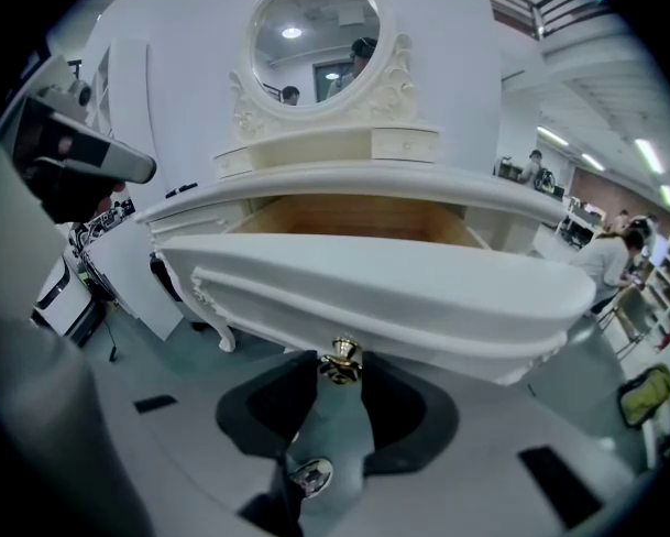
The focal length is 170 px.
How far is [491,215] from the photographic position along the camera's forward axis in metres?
0.175

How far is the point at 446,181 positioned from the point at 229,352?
1.052 meters

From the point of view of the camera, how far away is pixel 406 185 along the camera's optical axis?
142 millimetres

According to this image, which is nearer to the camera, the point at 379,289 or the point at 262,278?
the point at 379,289

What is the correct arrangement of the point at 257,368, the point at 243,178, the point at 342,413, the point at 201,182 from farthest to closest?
the point at 201,182, the point at 342,413, the point at 243,178, the point at 257,368

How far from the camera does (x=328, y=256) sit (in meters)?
0.088

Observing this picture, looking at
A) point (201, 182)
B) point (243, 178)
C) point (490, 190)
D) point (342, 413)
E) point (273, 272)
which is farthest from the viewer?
point (201, 182)

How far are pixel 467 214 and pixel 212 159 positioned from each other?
74.0 centimetres

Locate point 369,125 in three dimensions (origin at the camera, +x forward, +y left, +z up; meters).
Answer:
(0.328, -0.080, 0.350)

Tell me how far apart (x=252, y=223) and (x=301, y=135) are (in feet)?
1.105

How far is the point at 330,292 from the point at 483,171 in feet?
2.351

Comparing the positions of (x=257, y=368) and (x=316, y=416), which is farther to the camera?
(x=316, y=416)

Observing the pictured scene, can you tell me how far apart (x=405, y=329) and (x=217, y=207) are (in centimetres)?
33.5

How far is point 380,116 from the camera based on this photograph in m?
0.380

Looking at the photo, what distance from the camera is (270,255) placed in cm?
9.4

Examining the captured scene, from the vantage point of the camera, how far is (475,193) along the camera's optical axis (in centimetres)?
12.4

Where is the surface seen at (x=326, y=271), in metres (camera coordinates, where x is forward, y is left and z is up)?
(0.083, 0.004, -0.001)

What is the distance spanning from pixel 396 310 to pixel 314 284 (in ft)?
0.144

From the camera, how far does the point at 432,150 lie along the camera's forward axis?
1.057ft

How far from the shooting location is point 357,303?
8.2cm

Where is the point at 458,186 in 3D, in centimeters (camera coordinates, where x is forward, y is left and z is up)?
(12.6, -11.7, 7.9)

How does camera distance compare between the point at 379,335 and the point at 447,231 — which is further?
the point at 447,231

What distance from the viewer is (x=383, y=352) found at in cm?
8.9
